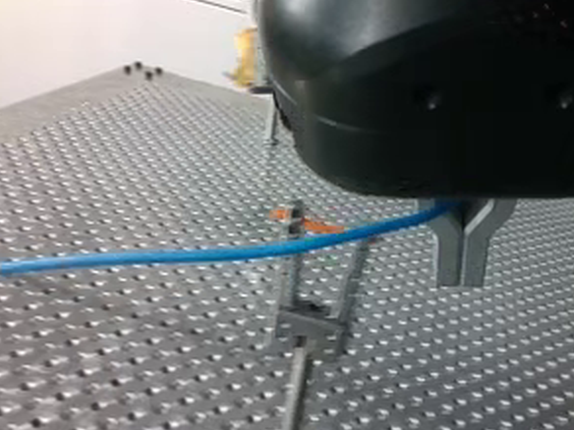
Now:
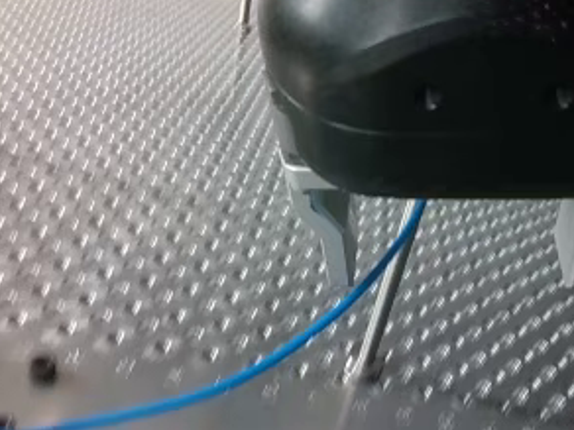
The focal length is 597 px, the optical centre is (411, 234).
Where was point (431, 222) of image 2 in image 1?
[394, 347]
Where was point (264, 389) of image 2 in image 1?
out of view
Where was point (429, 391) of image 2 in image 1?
out of view
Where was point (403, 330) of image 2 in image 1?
out of view
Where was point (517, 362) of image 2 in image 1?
out of view
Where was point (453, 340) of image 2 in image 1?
out of view
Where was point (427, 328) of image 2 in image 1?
out of view
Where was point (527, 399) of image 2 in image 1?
out of view
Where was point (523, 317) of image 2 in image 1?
out of view
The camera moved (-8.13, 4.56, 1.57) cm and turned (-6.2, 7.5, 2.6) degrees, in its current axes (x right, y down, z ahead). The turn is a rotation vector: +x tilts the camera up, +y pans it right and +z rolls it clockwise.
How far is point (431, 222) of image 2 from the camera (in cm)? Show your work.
Match in image 1: (394, 347)
Lens distortion: small
Without the rotation = (394, 347) rotated by (6.2, -7.5, -2.6) degrees = (320, 284)
Parallax in x = 320 - 431 = -111 px
Pixels from centre = 320 - 411 = -91 px
Depth = (focal length · move right - pixels from centre · move ahead) / parallax = (597 · (-8.13) - (-91) · 1.57) / (-111) = (-4853.61 - (-142.87)) / (-111) = -4710.74 / (-111) = 42.4 cm
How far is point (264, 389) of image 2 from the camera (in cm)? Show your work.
Match in image 1: out of view, so can't triangulate
Estimated depth ≈ 25.9 cm
